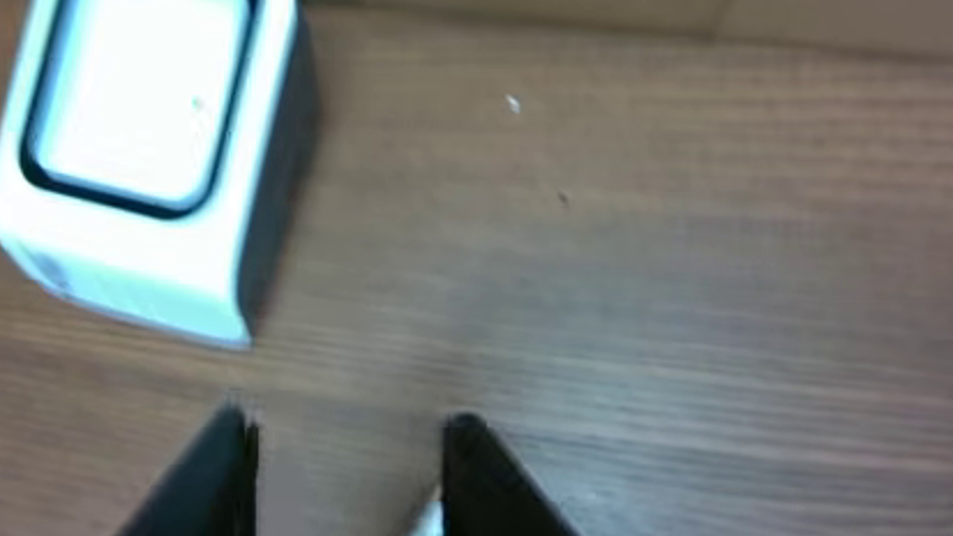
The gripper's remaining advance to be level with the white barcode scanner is 14.3 cm.
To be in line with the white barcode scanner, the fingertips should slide 6.8 cm to the left.
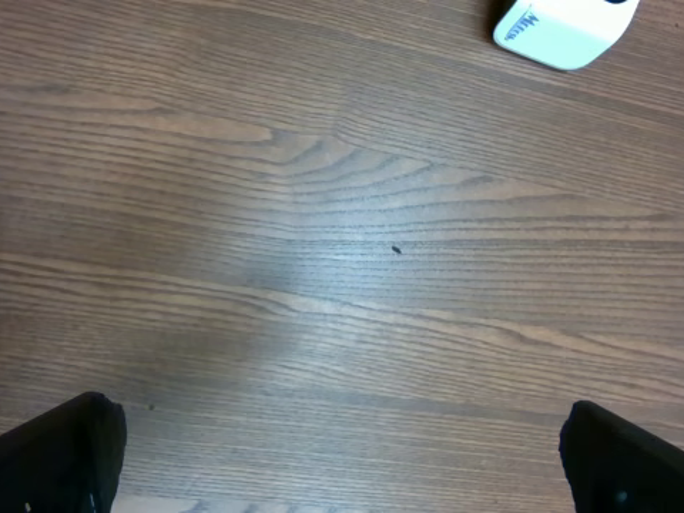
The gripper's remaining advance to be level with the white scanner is 32.8 cm.
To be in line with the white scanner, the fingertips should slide 17.1 cm to the right.
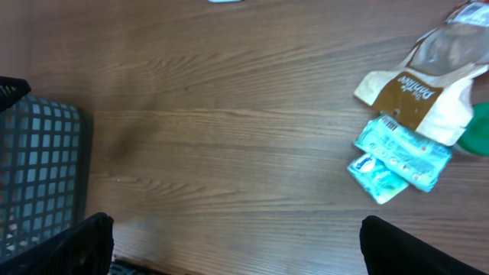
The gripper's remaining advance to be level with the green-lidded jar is 19.6 cm.
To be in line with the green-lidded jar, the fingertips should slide 27.6 cm to the right.
